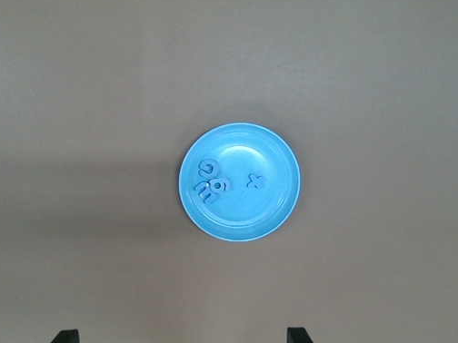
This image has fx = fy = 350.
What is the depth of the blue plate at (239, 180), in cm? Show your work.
Actual size: about 19.6 cm
Edges: (212, 235), (266, 129)
Size in the image = sqrt((266 - 212)^2 + (235 - 129)^2) = 119 px
Depth = focal length * actual size / size in the image = 350 * 19.6 / 119 = 57.6 cm
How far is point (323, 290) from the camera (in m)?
0.65
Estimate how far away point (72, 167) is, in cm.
59.2
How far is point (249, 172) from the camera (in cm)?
58.9
